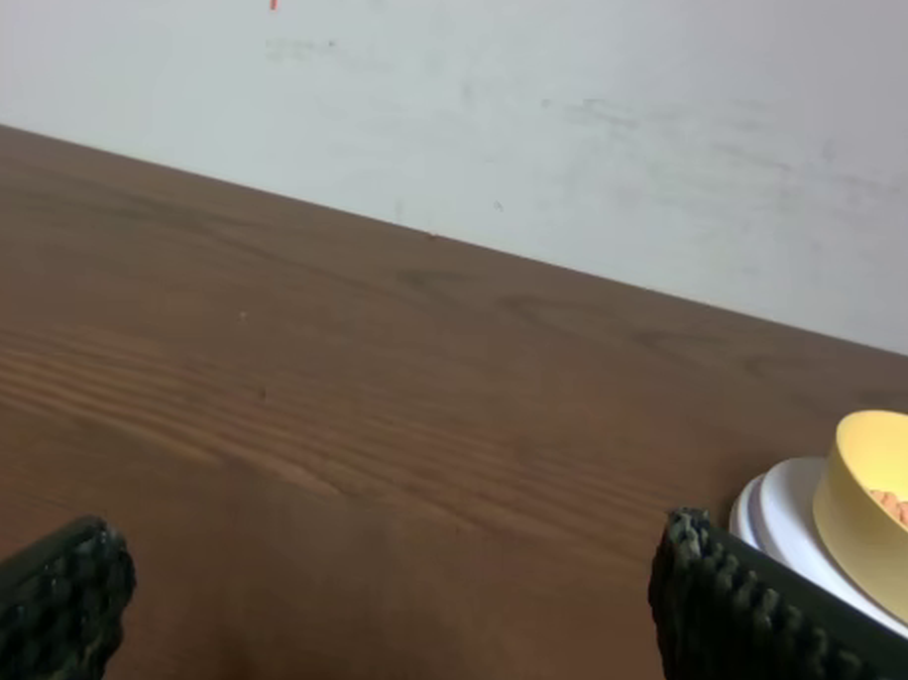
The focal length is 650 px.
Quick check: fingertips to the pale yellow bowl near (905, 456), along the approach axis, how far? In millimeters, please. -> About 201 millimetres
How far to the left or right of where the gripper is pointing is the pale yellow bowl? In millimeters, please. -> 265 millimetres to the right
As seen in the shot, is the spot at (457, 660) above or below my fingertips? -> Below
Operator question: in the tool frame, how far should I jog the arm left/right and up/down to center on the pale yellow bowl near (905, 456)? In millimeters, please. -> 265 millimetres to the right and 134 millimetres down
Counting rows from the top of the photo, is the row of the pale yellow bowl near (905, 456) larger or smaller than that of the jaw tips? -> Smaller
